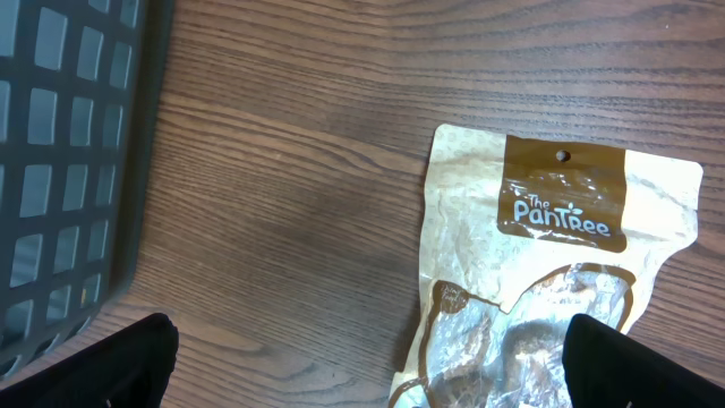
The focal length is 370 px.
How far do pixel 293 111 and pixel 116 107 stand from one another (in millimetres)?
107

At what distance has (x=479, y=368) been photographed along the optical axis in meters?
0.228

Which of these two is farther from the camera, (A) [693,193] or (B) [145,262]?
(B) [145,262]

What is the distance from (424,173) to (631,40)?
0.473ft

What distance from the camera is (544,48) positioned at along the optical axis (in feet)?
0.735

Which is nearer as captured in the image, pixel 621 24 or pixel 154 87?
pixel 621 24

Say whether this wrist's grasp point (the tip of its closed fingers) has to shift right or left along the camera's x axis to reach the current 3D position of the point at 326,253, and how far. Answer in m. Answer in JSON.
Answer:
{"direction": "left", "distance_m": 0.025}

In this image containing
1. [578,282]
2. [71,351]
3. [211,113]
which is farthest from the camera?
[71,351]

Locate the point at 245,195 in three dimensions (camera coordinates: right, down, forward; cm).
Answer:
(-8.6, -0.7, 26.7)

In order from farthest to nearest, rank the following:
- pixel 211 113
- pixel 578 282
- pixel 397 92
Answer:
1. pixel 211 113
2. pixel 397 92
3. pixel 578 282

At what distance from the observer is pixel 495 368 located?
0.736ft

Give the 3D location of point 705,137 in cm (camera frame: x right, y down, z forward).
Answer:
(19.9, -4.0, 21.3)

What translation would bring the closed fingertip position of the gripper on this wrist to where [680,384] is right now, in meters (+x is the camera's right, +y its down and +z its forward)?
(0.051, -0.005, -0.038)

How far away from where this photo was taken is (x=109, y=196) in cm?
23.1

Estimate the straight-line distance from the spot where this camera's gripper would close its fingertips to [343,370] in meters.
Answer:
0.189

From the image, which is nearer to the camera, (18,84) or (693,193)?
(18,84)

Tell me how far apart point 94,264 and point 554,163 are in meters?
0.292

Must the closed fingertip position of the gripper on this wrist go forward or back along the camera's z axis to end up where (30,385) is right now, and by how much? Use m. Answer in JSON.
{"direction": "back", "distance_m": 0.033}

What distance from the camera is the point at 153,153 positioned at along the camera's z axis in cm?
27.7

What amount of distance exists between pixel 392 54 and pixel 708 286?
0.786 feet

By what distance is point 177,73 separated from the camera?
0.881 feet

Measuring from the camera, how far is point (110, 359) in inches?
2.91

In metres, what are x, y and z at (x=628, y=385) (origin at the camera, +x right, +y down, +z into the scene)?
(0.048, 0.033, 0.066)

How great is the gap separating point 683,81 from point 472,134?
0.122 metres

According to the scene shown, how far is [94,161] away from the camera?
0.212m

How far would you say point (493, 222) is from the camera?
214 mm

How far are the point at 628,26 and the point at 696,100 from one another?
0.191ft
